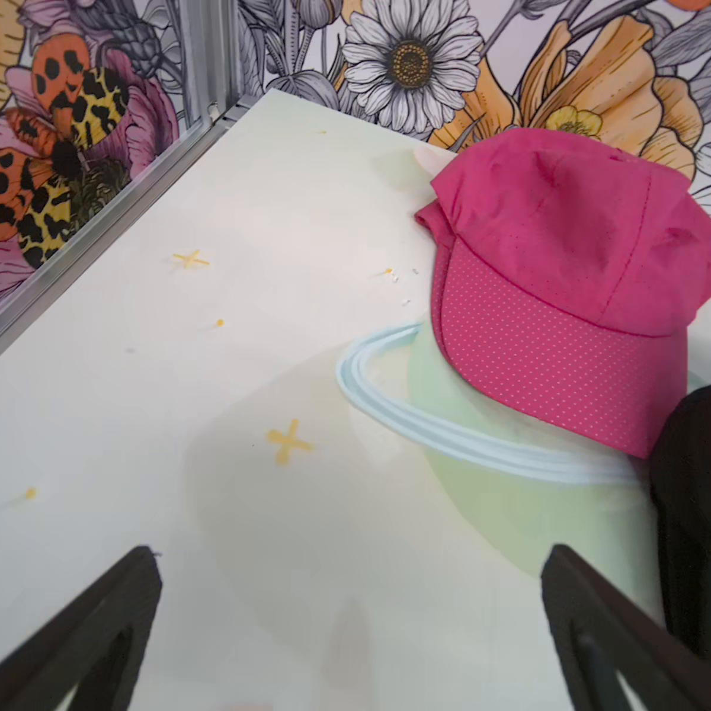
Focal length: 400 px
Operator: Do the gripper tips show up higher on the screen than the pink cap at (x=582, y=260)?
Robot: Nope.
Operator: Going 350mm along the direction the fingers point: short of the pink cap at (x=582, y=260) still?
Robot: nope
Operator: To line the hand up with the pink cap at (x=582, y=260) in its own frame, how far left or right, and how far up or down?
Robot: It's 0.137m to the right and 0.022m up.
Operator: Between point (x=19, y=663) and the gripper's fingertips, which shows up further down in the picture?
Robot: Point (x=19, y=663) is further down in the picture.
